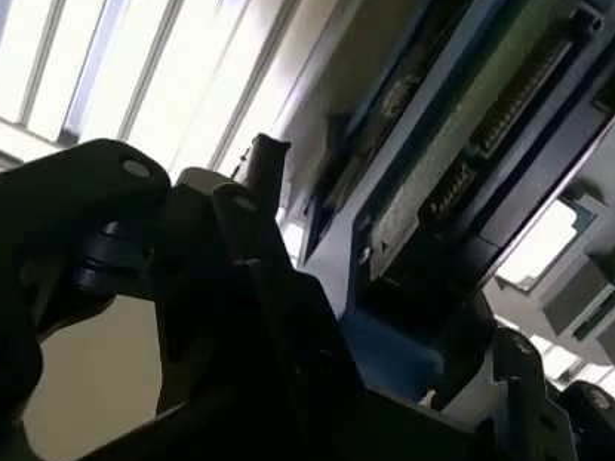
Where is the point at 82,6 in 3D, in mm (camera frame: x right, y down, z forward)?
(-88, -88, 233)

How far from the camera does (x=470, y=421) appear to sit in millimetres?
101

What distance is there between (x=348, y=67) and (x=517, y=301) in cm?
13.3

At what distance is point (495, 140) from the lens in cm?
9.2

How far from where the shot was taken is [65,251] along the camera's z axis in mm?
88

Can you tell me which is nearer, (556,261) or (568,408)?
(568,408)

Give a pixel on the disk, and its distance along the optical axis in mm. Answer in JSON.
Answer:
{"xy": [494, 110], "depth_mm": 93}

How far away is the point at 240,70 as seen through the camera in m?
0.241

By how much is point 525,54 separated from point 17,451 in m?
0.087

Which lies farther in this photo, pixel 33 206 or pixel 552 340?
pixel 552 340

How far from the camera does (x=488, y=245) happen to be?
100 mm

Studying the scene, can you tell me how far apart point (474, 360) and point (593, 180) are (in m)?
0.162

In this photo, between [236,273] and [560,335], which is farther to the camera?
[560,335]

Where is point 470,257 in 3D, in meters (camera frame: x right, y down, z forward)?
(0.029, 0.005, 0.102)

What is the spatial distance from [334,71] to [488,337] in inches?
5.72

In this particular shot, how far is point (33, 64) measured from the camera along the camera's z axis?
246 millimetres

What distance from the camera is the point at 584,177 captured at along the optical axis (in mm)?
245

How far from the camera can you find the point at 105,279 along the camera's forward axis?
0.326ft
